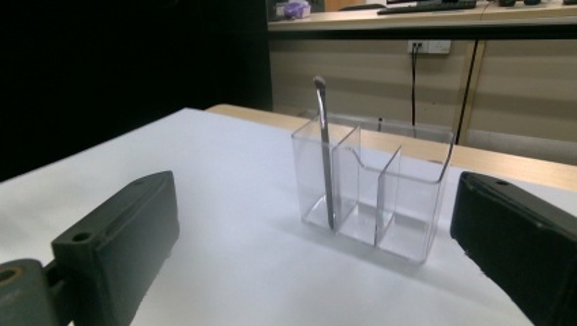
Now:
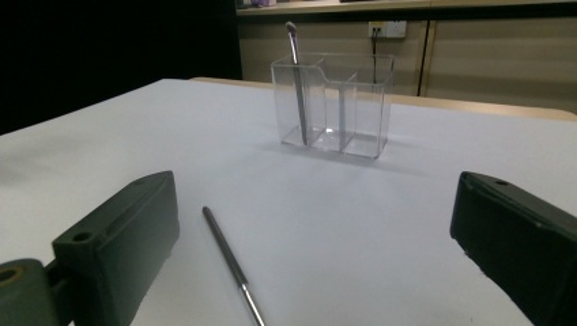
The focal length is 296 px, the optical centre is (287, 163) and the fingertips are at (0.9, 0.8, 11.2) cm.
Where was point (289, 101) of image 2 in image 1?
[312, 167]
